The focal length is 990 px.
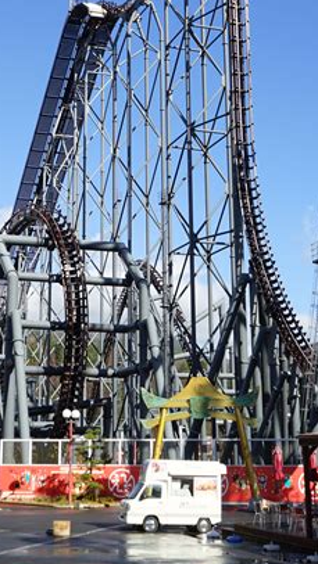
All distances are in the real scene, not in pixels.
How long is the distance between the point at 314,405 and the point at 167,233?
36.8ft

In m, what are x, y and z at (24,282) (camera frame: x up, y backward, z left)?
(0.01, -46.64, 6.37)

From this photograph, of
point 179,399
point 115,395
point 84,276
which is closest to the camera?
point 179,399

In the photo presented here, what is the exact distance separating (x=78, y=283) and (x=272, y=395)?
9.62m

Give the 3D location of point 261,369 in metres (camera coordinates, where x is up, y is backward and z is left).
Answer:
(-3.08, -35.75, -3.64)

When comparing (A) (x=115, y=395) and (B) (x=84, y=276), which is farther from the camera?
(A) (x=115, y=395)

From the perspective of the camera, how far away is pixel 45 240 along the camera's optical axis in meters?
43.0

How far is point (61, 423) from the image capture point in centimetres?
3953

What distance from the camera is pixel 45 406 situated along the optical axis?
46.1 m

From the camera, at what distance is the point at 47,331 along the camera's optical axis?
4500 cm

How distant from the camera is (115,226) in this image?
42.1 m

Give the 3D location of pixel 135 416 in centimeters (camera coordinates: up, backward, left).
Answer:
(-582, -4369, 105)

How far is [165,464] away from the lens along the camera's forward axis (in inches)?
1042

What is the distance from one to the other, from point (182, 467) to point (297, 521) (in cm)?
334

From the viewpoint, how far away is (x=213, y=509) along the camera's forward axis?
25.9 m

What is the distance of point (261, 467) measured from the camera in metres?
34.3

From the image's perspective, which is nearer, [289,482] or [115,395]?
[289,482]

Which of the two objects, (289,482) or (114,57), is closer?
(289,482)

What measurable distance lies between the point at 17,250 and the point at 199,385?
73.0ft

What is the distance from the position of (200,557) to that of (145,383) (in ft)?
72.0

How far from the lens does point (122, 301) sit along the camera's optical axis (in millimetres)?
48644

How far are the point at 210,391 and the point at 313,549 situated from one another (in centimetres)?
1193

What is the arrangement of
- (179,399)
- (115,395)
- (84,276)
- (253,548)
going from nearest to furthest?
(253,548), (179,399), (84,276), (115,395)
